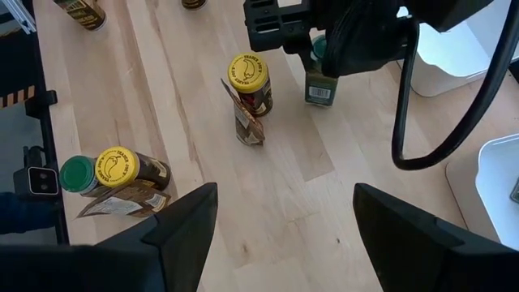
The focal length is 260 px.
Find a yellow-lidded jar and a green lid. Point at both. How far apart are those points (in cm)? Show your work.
Yellow-lidded jar: at (247, 72), depth ≈ 31.5 cm
Green lid: at (76, 173), depth ≈ 30.8 cm
Difference across the image ≈ 23.6 cm
Depth difference = 31.5 - 30.8 = 0.7 cm
Distance = sqrt(difference across the image^2 + depth difference^2) = sqrt(23.6^2 + 0.7^2) = 23.6 cm
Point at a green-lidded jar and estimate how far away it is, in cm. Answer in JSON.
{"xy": [319, 84], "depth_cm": 34.4}
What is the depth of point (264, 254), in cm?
36.5
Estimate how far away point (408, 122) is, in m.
0.387
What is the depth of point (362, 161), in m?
0.381
